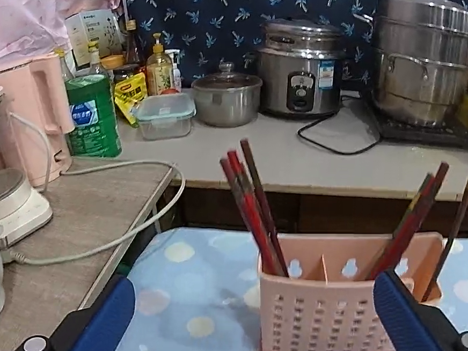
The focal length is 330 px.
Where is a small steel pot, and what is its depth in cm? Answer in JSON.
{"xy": [225, 99], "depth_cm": 80.5}
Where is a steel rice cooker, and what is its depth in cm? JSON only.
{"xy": [302, 55], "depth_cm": 77.8}
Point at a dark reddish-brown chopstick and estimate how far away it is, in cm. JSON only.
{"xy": [272, 232], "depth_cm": 30.6}
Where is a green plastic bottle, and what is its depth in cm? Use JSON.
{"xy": [90, 103], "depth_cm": 61.3}
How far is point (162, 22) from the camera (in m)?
1.056
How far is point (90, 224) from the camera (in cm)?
45.9
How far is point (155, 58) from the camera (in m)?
0.937
